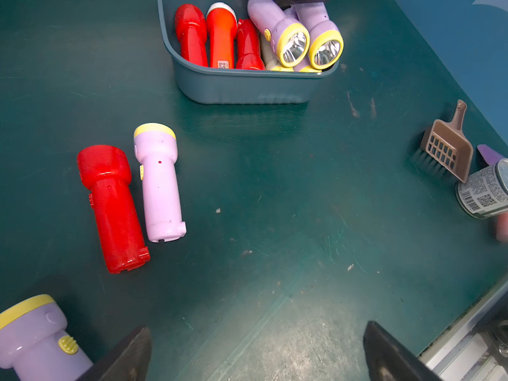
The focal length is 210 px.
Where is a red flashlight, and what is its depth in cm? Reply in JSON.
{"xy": [104, 167], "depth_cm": 20.7}
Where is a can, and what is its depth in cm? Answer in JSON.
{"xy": [502, 188], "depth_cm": 30.4}
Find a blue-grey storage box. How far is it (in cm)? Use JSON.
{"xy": [212, 86], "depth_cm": 27.1}
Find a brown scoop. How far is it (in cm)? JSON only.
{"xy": [444, 143], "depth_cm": 38.1}
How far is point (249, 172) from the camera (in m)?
0.287
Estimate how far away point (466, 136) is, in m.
0.419
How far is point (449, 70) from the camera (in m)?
0.482
